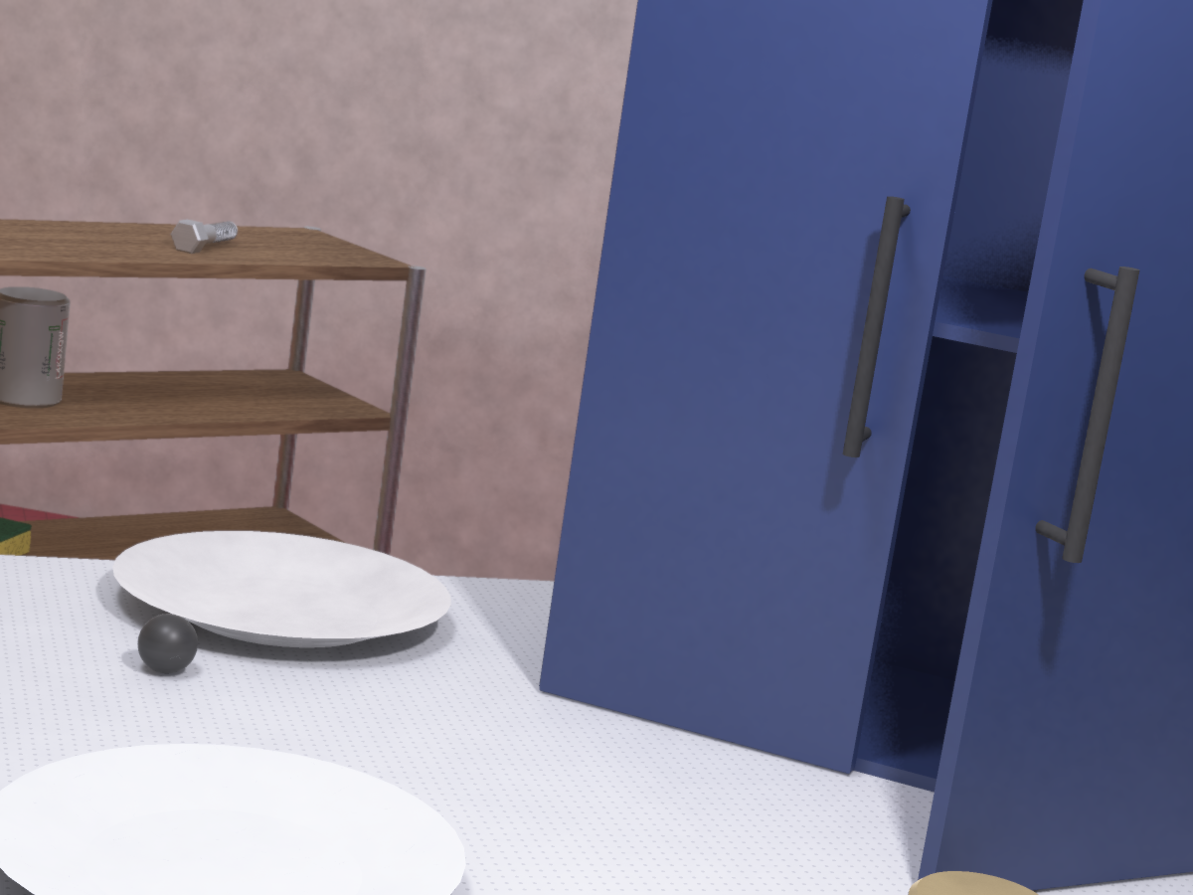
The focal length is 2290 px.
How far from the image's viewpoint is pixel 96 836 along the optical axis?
125.7 cm

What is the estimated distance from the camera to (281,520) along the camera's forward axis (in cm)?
261.6

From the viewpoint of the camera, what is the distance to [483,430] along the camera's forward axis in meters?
4.138

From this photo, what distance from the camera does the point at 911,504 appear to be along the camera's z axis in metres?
1.717

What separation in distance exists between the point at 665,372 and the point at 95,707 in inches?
16.87

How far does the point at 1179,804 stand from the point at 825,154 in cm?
46.3

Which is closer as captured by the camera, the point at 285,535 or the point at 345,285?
the point at 285,535

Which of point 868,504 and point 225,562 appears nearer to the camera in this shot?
point 868,504

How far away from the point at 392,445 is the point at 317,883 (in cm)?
125.9

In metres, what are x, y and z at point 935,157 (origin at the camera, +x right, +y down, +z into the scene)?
(0.212, -0.182, 1.432)

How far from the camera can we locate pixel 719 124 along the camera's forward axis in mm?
1479

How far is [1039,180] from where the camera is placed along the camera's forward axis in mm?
1642

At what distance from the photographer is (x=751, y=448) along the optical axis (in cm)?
150.9

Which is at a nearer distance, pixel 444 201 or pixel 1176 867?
pixel 1176 867

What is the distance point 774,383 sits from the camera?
1495 mm

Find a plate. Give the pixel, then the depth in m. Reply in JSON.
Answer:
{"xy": [281, 587], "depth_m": 1.733}

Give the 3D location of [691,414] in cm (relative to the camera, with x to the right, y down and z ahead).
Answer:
(6.3, -2.2, 152.0)

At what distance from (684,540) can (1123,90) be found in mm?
453
